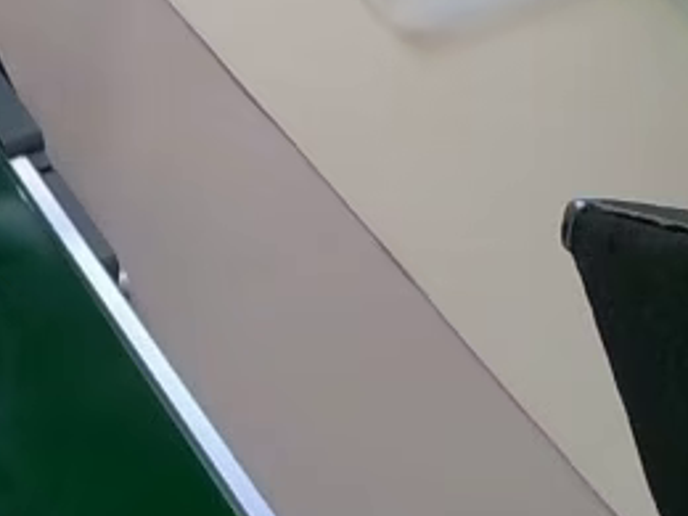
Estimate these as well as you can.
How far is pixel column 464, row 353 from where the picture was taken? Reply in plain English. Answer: From where the picture was taken, pixel column 464, row 353 is about 367 millimetres away.
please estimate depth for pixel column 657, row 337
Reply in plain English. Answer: Along the camera's viewing axis, pixel column 657, row 337 is 93 millimetres out.
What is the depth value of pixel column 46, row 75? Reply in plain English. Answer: The range from the camera to pixel column 46, row 75 is 404 millimetres.
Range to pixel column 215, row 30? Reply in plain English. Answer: Along the camera's viewing axis, pixel column 215, row 30 is 443 millimetres out.
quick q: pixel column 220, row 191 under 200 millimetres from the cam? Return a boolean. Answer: false
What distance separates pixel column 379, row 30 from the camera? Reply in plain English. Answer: From where the picture was taken, pixel column 379, row 30 is about 464 millimetres away.
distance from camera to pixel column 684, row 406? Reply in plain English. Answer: Pixel column 684, row 406 sits 89 millimetres from the camera.
